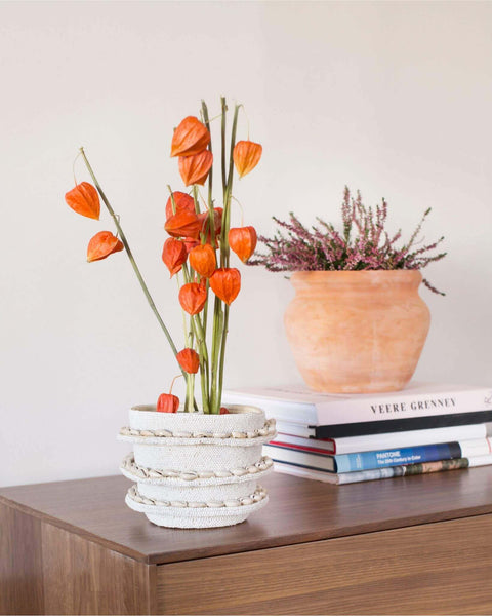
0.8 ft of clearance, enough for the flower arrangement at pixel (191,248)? Yes
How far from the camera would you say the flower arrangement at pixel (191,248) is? Approximately 4.3 ft.
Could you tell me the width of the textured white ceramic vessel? 0.5 ft or so.
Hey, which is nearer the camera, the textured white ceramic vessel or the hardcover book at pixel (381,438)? The textured white ceramic vessel is closest.
